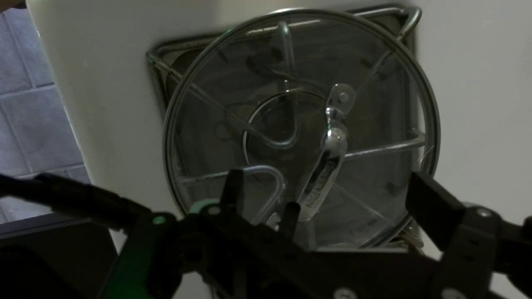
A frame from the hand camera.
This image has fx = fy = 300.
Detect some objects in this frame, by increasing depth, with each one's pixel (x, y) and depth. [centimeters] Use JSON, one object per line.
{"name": "glass pot lid", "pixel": [246, 66], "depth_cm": 25.5}
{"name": "white gas stove", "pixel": [474, 56], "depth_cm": 26.0}

